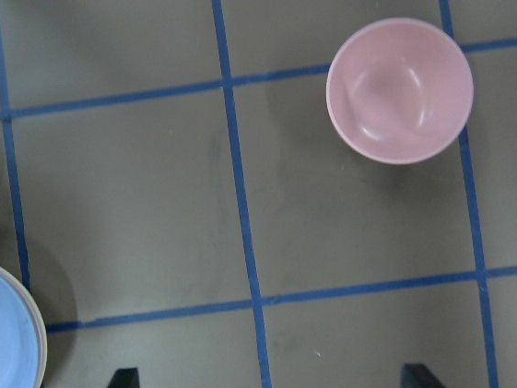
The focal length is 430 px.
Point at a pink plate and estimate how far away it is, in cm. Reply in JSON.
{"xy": [401, 85], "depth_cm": 44.5}
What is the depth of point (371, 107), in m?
0.447
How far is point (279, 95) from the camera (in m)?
0.456
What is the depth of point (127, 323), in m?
0.464
